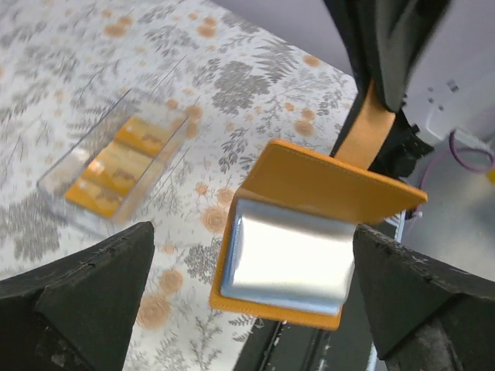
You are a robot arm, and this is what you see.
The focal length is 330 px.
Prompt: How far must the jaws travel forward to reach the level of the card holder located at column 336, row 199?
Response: I'd say 49 millimeters.

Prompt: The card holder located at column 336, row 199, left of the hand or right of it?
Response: right

